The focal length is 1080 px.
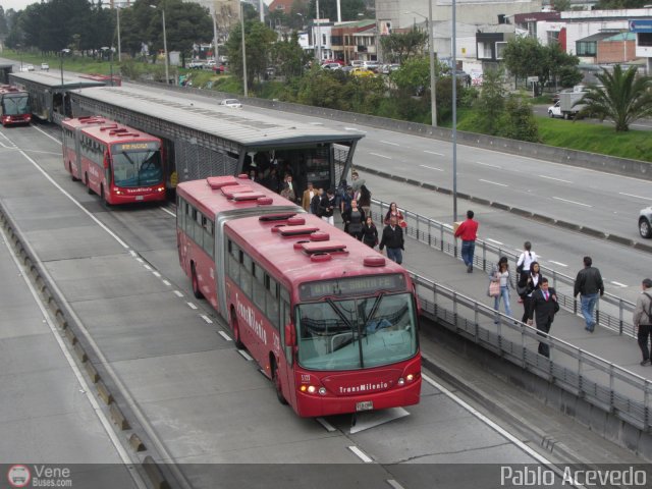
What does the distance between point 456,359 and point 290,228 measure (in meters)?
4.09

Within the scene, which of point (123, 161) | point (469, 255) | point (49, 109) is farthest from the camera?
point (49, 109)

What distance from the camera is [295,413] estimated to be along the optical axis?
17156 mm

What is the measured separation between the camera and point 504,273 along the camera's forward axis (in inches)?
819

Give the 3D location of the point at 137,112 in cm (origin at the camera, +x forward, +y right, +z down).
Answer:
(4428, -771, -539)

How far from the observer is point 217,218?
2241cm

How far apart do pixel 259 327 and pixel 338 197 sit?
43.9 ft

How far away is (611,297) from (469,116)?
180ft

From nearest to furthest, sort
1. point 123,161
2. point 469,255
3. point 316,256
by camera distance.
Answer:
point 316,256 → point 469,255 → point 123,161

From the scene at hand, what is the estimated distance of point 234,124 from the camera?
121ft

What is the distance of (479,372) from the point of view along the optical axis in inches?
768

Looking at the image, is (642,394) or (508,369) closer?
(642,394)

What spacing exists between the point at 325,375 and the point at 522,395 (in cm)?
375

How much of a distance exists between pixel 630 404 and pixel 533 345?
300 cm

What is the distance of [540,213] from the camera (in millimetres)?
36531

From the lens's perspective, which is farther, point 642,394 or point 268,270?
point 268,270

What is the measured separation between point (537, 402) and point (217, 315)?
352 inches

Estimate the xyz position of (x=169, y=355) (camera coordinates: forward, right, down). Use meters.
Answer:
(21.30, -3.07, 2.17)

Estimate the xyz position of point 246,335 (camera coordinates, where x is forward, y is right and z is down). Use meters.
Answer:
(20.47, -1.51, 1.72)

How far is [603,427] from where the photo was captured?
52.0 ft

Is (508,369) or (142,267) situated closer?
(508,369)

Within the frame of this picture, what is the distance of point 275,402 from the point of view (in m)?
18.1

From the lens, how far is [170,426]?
17.1 meters
